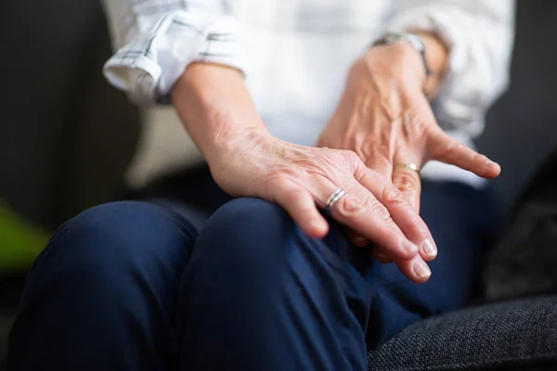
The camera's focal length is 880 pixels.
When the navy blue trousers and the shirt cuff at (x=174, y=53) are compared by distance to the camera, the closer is the navy blue trousers.
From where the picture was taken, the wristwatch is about 0.808 m away.
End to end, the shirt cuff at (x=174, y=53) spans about 0.119 m.
